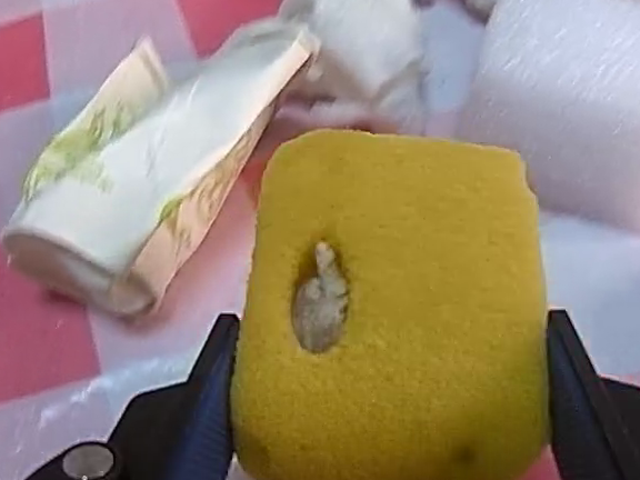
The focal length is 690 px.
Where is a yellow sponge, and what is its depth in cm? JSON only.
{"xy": [425, 406], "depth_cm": 10.4}
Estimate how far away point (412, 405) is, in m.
0.104
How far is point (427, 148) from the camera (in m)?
0.130
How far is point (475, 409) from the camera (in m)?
0.105
